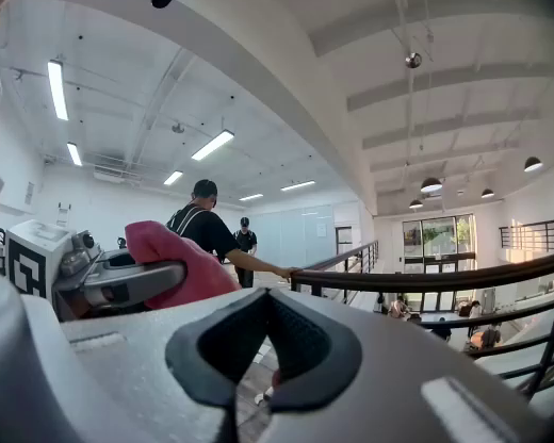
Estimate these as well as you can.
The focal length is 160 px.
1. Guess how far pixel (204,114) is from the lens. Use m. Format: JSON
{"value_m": 2.48}
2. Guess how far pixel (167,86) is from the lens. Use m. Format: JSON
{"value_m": 1.59}
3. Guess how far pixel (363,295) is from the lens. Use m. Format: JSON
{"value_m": 2.53}
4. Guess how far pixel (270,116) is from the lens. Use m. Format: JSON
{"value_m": 2.72}
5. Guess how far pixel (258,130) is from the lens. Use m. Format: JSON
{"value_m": 3.11}
